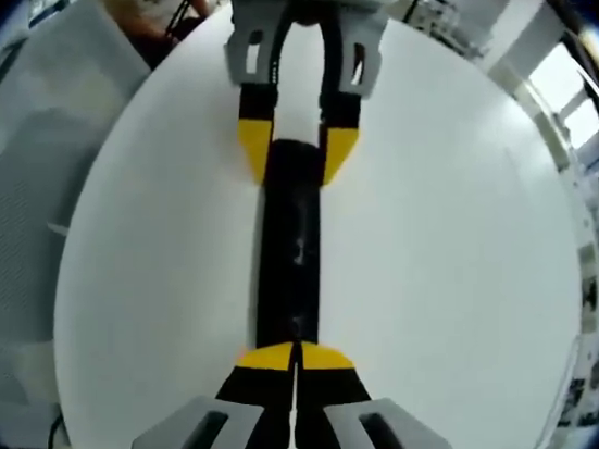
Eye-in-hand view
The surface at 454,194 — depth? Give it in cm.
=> approximately 20.3 centimeters
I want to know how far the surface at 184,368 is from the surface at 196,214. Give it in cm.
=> approximately 10.6 centimeters
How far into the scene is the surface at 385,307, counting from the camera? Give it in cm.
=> approximately 15.2 centimeters
